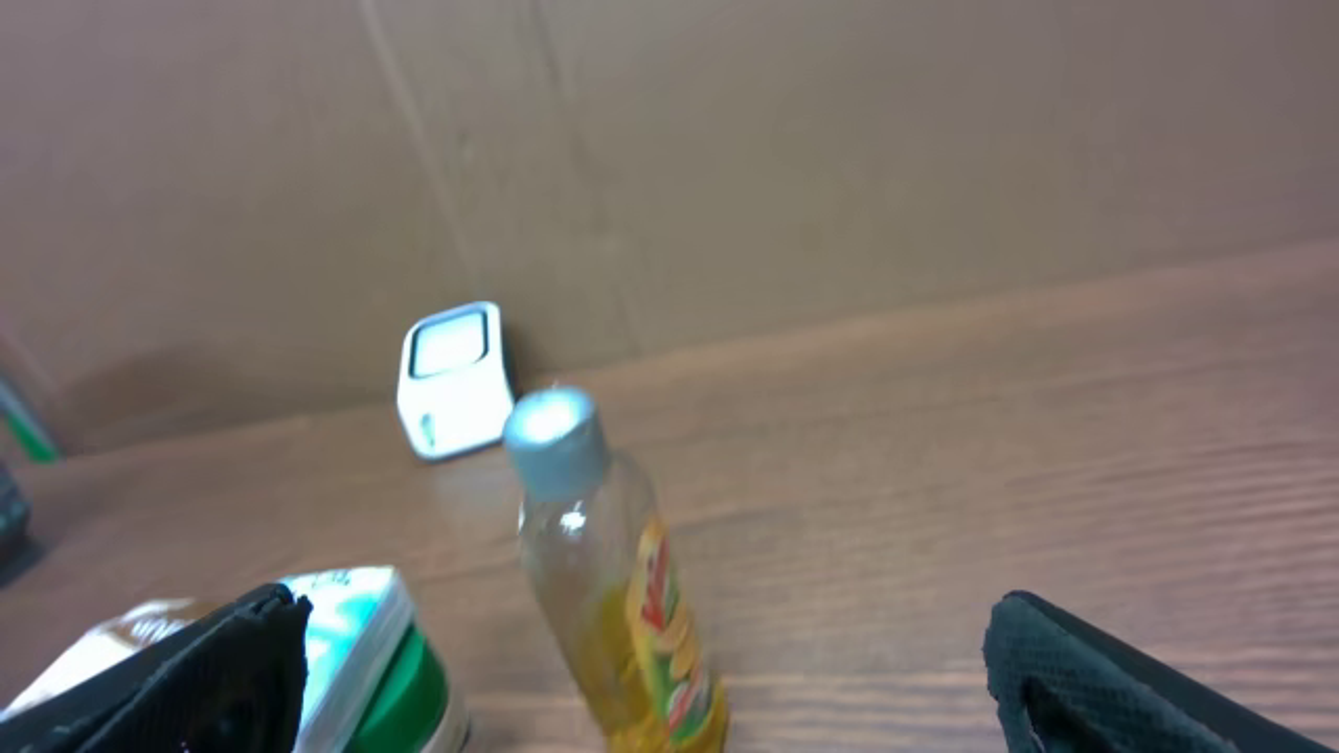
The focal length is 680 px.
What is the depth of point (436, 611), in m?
0.40
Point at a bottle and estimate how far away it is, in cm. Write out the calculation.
Location: (597, 561)
Edges: (541, 601), (667, 557)
Size in pixels = √((667 - 541)² + (601 - 557)²) = 133 px
True size ≈ 4.5 cm
Depth = focal length · true size / size in pixels = 680 · 4.5 / 133 = 23.0 cm
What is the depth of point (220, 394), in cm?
78.1
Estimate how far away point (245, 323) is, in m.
0.73
